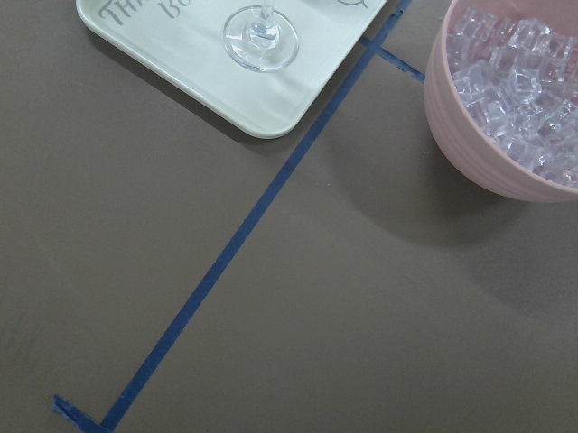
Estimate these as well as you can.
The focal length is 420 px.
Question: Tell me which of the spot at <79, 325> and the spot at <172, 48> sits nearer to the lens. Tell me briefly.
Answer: The spot at <79, 325> sits closer.

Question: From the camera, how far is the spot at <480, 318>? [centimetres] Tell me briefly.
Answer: It's 35.2 cm away.

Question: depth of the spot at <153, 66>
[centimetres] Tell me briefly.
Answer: Approximately 35.5 cm.

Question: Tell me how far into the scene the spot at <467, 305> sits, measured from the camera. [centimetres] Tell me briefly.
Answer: Roughly 35.4 cm.

